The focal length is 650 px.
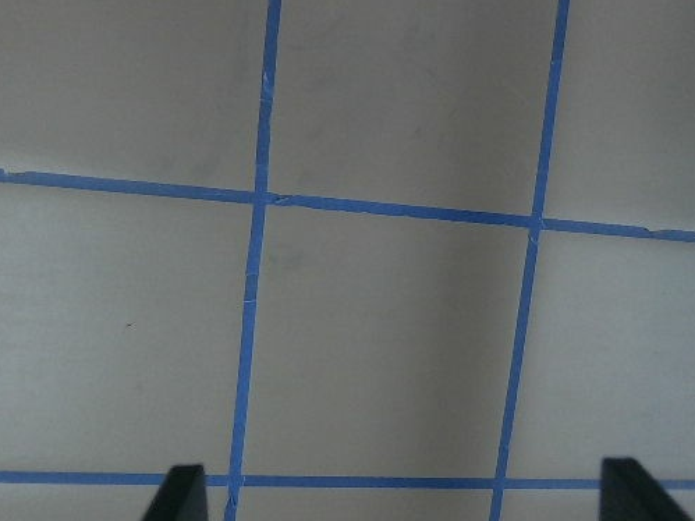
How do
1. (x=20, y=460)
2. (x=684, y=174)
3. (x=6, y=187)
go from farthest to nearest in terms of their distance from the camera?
(x=684, y=174) → (x=20, y=460) → (x=6, y=187)

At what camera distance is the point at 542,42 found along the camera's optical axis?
52.8 cm

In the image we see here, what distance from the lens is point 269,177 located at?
1.678ft

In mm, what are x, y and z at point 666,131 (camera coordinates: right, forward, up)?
(277, 557, 112)

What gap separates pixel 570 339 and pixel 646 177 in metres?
0.16

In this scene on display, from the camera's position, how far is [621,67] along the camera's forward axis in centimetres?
54.2

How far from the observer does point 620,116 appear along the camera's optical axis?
54.9 centimetres

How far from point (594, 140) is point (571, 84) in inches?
2.02

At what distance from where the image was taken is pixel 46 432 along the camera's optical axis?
51.6 centimetres

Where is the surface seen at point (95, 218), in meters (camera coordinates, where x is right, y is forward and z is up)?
(-0.193, 0.496, 0.033)

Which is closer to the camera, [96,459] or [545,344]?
[96,459]

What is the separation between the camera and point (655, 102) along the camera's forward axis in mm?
552

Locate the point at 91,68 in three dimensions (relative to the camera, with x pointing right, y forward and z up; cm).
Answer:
(-19.0, 47.9, 14.2)

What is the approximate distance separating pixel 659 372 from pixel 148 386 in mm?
450

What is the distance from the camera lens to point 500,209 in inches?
21.47

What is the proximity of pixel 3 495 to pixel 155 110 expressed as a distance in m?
0.33

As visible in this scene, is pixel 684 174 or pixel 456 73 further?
pixel 684 174

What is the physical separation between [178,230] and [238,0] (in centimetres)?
18.2

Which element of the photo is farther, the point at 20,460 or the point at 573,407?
the point at 573,407

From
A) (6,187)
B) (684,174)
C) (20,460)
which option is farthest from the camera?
(684,174)

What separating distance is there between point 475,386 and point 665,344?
0.18 metres

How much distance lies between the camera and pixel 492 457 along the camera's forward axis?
58.0 cm

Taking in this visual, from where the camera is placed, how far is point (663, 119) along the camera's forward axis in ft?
1.82
